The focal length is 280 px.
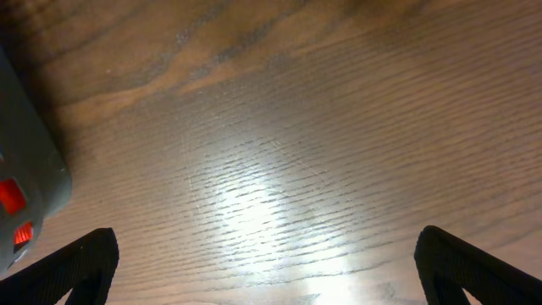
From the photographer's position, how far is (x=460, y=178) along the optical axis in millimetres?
179

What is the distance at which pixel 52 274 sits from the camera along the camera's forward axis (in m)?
0.065

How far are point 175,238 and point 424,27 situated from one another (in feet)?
0.735

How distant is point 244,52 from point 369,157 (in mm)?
105

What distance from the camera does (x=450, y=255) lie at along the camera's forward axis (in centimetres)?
7.5

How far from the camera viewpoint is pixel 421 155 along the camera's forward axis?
177mm

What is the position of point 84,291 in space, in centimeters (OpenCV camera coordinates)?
(-5.4, 4.1, 8.0)

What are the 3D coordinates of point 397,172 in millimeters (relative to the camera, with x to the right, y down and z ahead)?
(86, 14, 182)

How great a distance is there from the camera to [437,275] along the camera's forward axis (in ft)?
0.265

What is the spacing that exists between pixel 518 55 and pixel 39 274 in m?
0.229

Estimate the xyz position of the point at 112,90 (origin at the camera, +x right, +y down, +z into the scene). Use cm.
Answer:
(-10.6, -4.1, 18.5)

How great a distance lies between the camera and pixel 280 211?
20.1 centimetres

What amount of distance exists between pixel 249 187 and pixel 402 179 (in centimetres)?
10.5

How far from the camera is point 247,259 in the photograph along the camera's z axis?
218mm

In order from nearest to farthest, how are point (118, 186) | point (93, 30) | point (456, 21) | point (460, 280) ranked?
point (460, 280) → point (456, 21) → point (93, 30) → point (118, 186)

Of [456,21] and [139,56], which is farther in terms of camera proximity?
[139,56]

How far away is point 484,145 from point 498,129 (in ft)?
0.039

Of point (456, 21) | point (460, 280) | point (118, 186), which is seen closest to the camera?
point (460, 280)

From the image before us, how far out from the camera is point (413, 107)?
16.8 cm

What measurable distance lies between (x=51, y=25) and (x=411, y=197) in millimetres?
264

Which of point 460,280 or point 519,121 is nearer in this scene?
point 460,280

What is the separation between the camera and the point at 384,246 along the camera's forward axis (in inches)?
7.91

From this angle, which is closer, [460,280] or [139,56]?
[460,280]
